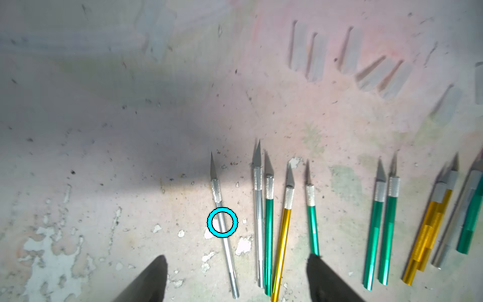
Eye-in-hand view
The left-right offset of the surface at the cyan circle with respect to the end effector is 1.4cm to the left.
